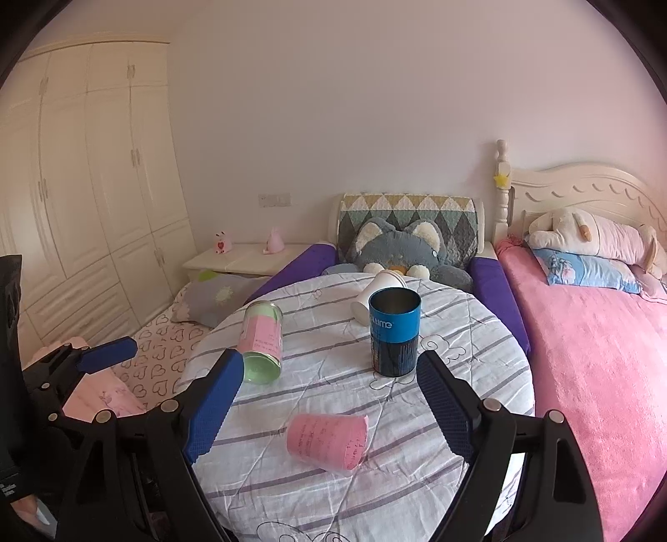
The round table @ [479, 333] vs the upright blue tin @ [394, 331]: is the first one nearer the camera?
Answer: no
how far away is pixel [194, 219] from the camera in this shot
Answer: approx. 1.777 meters
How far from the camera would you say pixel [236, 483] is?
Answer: approx. 0.189 meters
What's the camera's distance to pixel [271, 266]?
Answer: approx. 1.291 meters
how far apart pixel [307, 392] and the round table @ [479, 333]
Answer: approx. 0.276 meters
